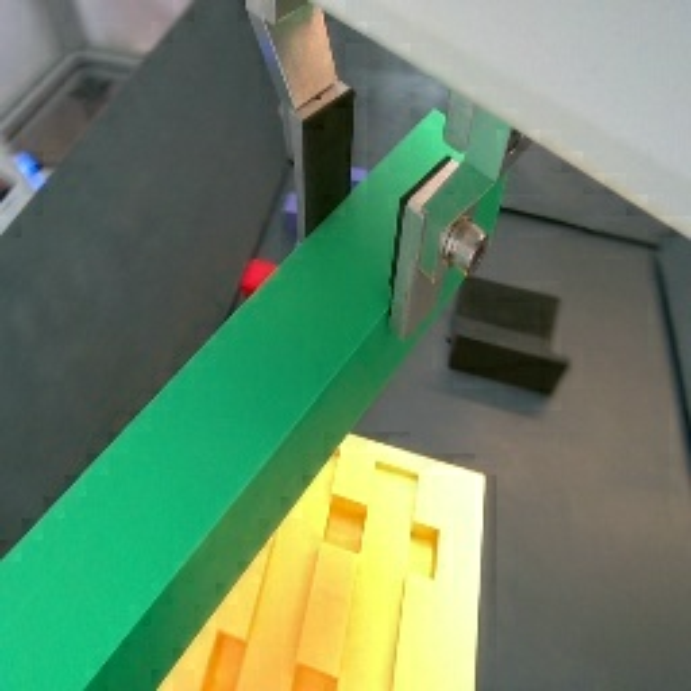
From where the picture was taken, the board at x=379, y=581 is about 34.7 cm away.
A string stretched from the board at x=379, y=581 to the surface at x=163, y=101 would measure 46.2 cm.
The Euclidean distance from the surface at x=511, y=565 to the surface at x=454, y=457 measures 9.3 cm.
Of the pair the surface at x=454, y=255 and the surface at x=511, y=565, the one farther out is the surface at x=511, y=565.
